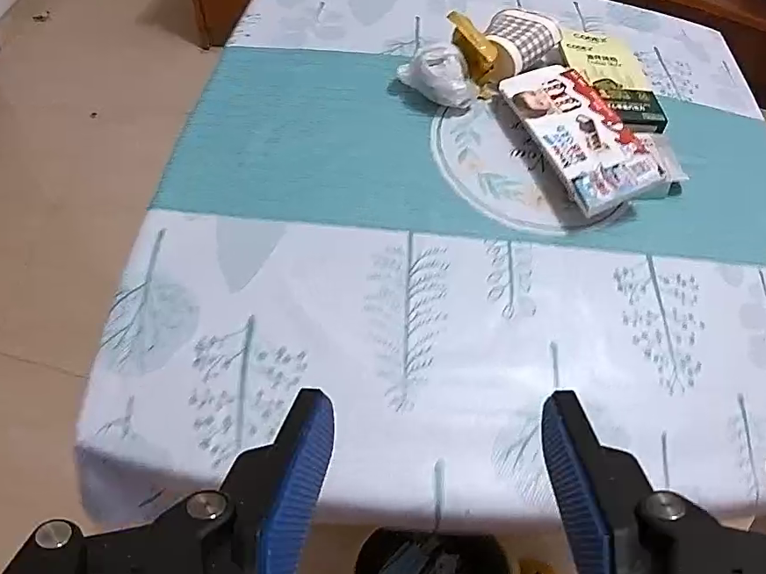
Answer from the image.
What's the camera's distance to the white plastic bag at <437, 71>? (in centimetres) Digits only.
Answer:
48.3
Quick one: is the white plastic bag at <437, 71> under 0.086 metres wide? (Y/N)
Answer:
Y
